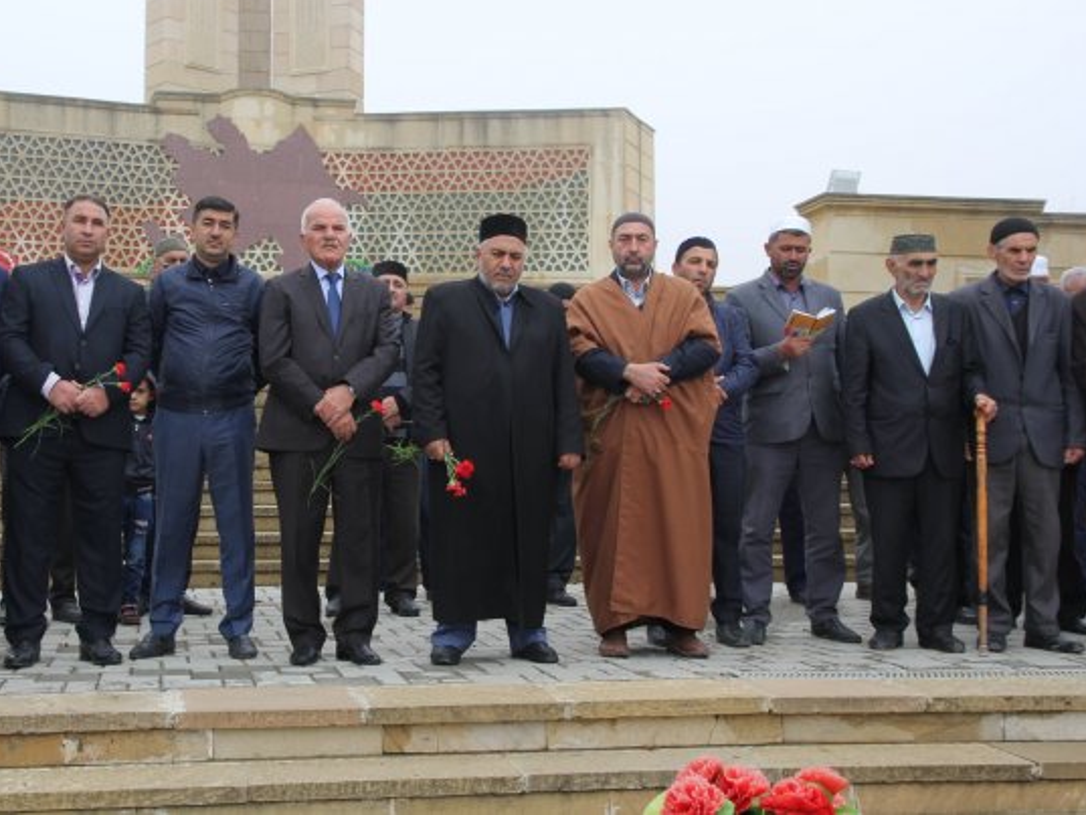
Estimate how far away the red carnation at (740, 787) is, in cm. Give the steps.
Opposite edges: (718, 787), (769, 787)
Real size ≈ 7.4 cm
Size in the image = 769 - 718 = 51 px
Focal length ≈ 1480 px
Distance = focal length · real size / size in the image = 1480 · 7.4 / 51 = 214.7 cm
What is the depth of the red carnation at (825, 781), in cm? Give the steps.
Opposite edges: (805, 768), (846, 792)
Real size ≈ 7.1 cm
Size in the image = √((846 - 805)² + (792 - 768)²) = 48 px
Distance = focal length · real size / size in the image = 1480 · 7.1 / 48 = 218.9 cm
